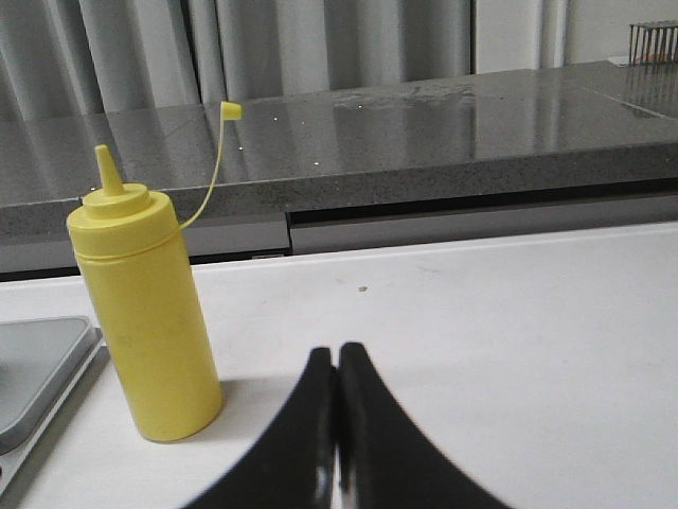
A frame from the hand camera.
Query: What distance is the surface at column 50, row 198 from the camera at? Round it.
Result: Estimated at 59 centimeters.
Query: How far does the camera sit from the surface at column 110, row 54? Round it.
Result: I'd estimate 113 centimeters.
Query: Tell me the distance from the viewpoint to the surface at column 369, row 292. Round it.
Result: The surface at column 369, row 292 sits about 52 centimeters away.
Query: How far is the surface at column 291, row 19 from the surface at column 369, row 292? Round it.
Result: It's about 81 centimeters.
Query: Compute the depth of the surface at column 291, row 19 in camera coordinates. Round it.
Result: Roughly 112 centimeters.
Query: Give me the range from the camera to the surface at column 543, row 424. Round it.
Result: Approximately 34 centimeters.
